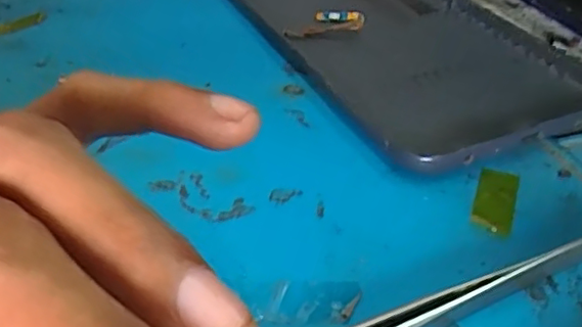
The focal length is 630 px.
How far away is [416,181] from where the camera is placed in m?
0.175

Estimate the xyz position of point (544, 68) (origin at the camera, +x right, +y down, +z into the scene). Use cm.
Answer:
(8.4, -3.1, 21.6)

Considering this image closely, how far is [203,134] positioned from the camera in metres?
0.121

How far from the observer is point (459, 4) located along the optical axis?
249mm

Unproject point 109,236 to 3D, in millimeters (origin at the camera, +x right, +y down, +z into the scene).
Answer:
(-24, 10, 82)

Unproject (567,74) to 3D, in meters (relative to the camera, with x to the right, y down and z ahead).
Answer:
(0.089, -0.029, 0.210)

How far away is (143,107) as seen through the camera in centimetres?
12.2

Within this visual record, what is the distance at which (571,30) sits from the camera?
0.249 m

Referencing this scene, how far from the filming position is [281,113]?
7.89 inches

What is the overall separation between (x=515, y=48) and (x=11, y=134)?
0.604 ft

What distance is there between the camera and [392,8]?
0.259 meters

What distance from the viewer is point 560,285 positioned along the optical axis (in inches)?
5.73

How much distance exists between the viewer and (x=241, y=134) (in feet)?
0.391
